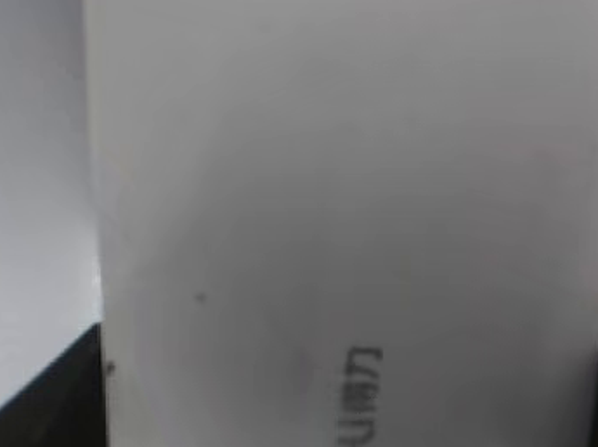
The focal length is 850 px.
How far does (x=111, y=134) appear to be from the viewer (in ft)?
0.317

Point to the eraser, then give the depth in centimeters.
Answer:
(359, 246), 9.9 centimeters

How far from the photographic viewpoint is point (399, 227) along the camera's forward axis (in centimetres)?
9.8

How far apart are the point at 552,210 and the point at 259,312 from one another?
1.44 inches

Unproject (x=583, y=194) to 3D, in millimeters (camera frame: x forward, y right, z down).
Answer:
(99, 34, -3)

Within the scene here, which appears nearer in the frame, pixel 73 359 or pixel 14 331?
pixel 73 359

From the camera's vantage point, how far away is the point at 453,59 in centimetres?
9.3

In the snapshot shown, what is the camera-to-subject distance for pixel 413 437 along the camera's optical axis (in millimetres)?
107

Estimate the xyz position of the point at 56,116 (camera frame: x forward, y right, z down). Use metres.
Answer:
(0.159, -0.044, -0.020)

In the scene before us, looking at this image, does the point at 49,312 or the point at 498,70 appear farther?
the point at 49,312

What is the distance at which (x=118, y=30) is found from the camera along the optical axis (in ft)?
0.306

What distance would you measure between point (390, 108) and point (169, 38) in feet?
0.084

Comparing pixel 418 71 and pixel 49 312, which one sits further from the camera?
pixel 49 312

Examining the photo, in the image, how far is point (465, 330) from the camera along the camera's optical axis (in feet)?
0.335

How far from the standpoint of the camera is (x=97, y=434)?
0.101 m

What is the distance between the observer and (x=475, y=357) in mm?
103

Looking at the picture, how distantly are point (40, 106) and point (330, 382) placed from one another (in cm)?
8.4
